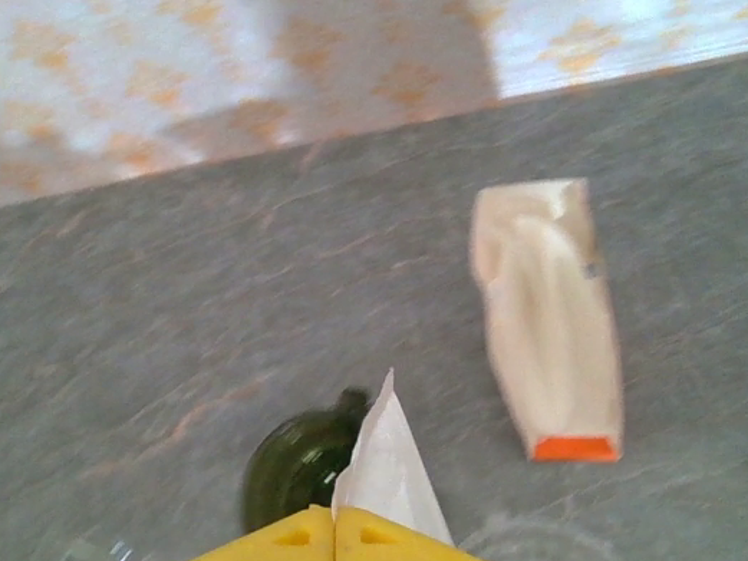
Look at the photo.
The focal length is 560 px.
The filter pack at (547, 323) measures 6.7 centimeters across.
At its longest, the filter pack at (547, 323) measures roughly 17.8 centimeters.
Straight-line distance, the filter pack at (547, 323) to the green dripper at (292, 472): 17.5 centimeters.
